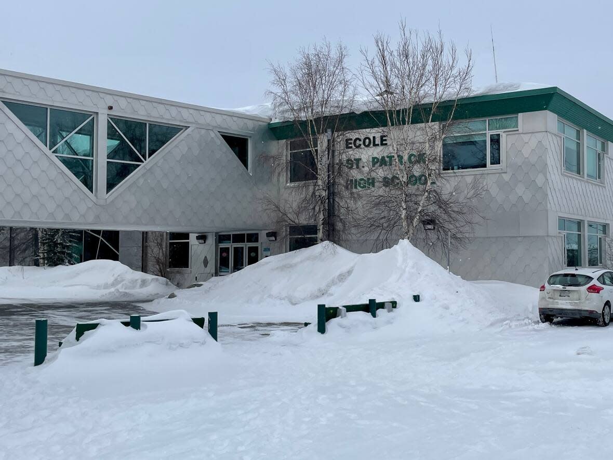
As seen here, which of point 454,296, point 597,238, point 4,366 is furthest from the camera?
point 597,238

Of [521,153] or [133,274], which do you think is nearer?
[521,153]

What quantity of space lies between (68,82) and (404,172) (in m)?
12.2

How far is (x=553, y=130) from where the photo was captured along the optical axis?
25312 mm

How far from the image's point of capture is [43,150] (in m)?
22.2

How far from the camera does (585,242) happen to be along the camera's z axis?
2808 cm

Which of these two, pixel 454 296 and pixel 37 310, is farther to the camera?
pixel 37 310

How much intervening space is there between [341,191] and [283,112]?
402 cm

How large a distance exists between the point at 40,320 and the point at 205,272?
928 inches

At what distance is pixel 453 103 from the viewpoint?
25188 millimetres

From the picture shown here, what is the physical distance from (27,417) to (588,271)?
14694 millimetres

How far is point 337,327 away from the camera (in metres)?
14.3

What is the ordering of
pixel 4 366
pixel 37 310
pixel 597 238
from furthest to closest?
pixel 597 238
pixel 37 310
pixel 4 366

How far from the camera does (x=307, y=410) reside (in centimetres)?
763

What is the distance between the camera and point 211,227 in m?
28.6

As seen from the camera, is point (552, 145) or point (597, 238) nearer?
point (552, 145)

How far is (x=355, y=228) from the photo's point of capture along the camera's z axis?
27.7 meters

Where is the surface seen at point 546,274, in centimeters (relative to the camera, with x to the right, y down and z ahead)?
(889, 166, 2445)

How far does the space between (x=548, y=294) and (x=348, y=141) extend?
13.0 metres

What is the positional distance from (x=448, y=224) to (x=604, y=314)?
903cm

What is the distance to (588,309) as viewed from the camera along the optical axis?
16562 millimetres

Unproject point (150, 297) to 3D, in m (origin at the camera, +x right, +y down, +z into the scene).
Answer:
(-6.61, 2.87, 28.02)

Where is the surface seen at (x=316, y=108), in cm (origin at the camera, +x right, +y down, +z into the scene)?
(37, -470, 2564)
